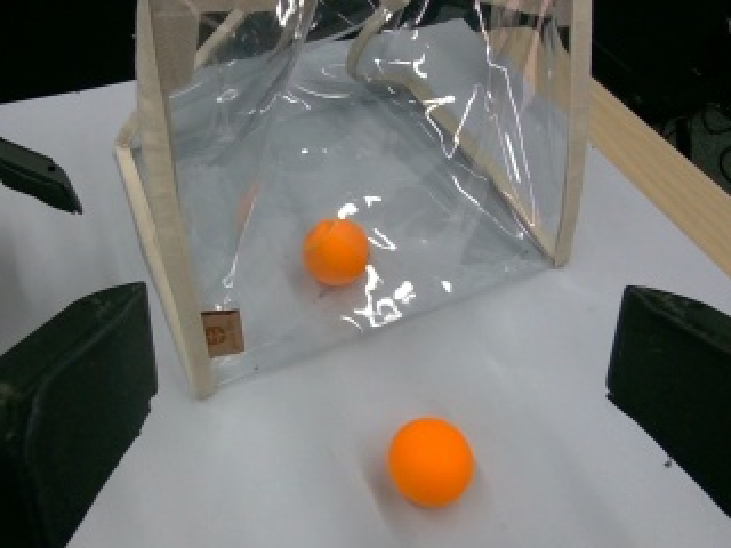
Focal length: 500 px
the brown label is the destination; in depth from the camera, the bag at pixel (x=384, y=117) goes closer
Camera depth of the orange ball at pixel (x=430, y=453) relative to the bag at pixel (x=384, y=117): closer.
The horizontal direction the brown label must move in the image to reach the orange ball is right.
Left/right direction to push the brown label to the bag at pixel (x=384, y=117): right.
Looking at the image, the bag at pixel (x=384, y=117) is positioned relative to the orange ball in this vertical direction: up.
